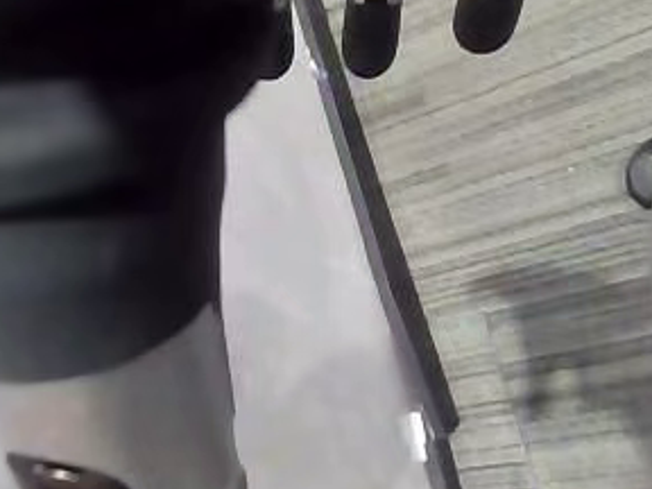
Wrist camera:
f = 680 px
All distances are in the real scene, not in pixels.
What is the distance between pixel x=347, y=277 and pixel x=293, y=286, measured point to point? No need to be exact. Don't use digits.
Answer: four inches
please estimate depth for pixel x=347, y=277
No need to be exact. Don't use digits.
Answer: twenty-four inches
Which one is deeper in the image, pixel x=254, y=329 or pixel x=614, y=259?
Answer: pixel x=614, y=259
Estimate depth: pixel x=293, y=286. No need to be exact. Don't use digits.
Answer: twenty inches
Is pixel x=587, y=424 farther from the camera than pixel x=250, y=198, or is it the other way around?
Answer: pixel x=587, y=424
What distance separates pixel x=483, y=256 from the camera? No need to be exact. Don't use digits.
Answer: twenty-five inches
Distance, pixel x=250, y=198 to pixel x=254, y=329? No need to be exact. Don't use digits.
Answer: four inches
